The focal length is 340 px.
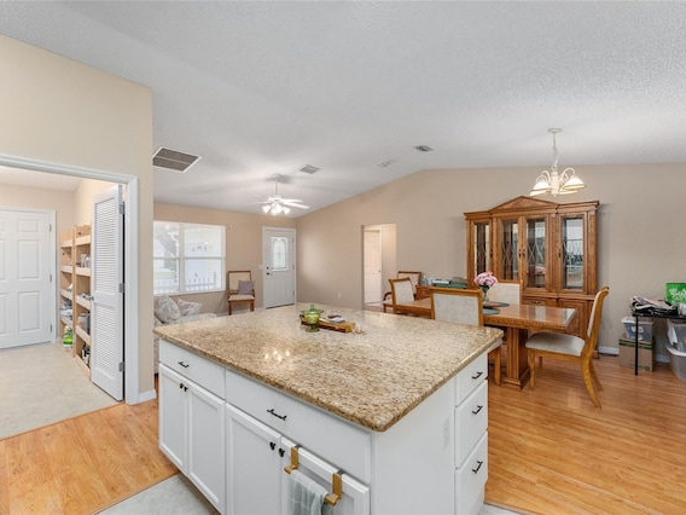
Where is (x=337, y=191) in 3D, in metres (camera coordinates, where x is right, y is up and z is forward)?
(-0.11, 1.33, 6.89)

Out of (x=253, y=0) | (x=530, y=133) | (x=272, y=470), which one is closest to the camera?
(x=272, y=470)

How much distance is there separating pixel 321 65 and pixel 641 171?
414cm

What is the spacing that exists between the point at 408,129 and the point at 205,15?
236cm

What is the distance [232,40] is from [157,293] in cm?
555

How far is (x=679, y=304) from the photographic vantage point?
11.6 ft

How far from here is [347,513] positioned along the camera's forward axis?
41.3 inches

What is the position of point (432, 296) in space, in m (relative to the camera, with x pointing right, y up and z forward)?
(0.86, -0.38, 3.27)

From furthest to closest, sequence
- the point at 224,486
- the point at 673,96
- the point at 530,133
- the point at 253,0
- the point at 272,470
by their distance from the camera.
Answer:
the point at 530,133 → the point at 673,96 → the point at 253,0 → the point at 224,486 → the point at 272,470

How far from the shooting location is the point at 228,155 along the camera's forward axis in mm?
4398

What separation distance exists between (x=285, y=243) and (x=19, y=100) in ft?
20.8

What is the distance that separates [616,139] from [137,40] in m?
4.31

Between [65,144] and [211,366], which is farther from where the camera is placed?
[65,144]

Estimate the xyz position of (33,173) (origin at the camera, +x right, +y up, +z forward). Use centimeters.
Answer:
(-395, 107, 433)

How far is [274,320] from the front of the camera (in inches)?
89.8

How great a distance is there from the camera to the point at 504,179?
513cm

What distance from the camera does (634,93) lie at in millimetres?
2468

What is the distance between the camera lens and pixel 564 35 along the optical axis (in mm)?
1953

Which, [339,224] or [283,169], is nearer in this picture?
[283,169]

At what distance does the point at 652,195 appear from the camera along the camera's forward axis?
4081mm

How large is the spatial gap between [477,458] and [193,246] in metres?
6.72

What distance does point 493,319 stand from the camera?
3.11 m

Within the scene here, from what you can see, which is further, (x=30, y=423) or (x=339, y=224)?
(x=339, y=224)
